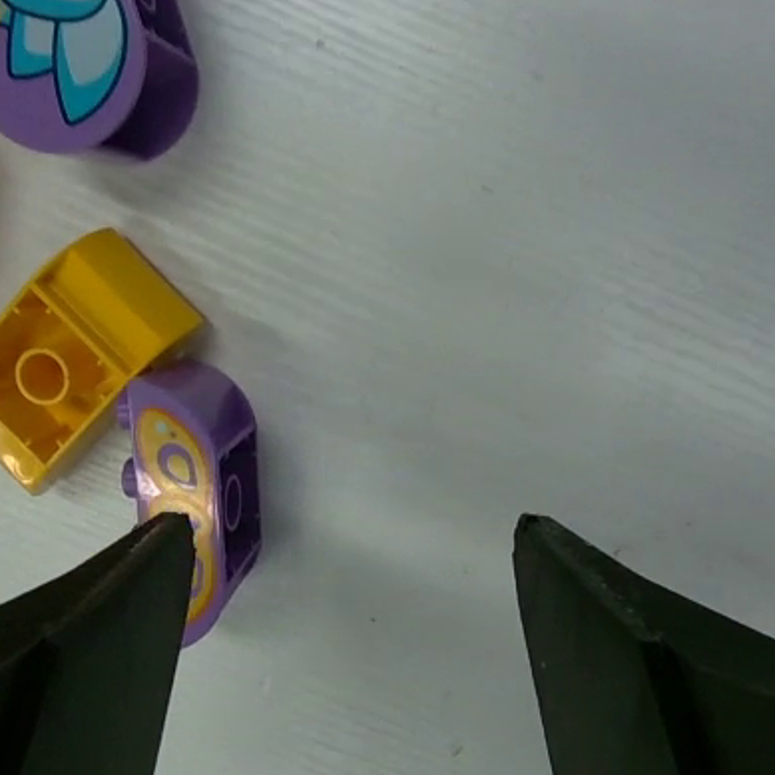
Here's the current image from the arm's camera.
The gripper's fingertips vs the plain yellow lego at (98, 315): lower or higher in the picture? Lower
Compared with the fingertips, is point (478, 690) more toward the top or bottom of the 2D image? Bottom
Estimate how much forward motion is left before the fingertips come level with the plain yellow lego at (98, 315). ~1.9 inches
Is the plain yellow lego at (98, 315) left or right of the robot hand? Left
